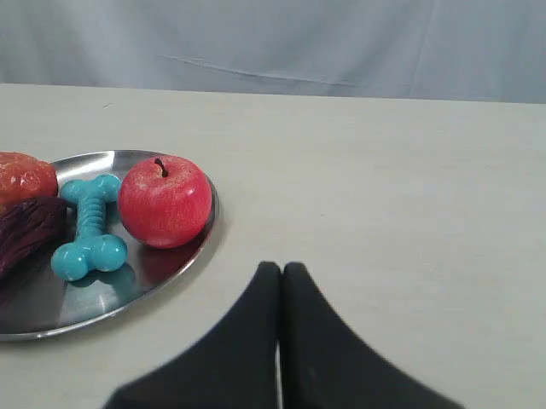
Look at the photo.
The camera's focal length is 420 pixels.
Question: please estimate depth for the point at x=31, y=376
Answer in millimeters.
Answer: Approximately 291 mm.

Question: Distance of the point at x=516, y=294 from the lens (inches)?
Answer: Approximately 13.2 in.

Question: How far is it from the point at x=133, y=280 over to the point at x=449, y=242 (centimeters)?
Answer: Approximately 28.1 cm.

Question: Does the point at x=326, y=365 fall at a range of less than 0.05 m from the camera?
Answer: No.

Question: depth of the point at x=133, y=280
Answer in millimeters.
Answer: Approximately 357 mm.

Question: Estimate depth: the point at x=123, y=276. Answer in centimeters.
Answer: Approximately 36.2 cm.

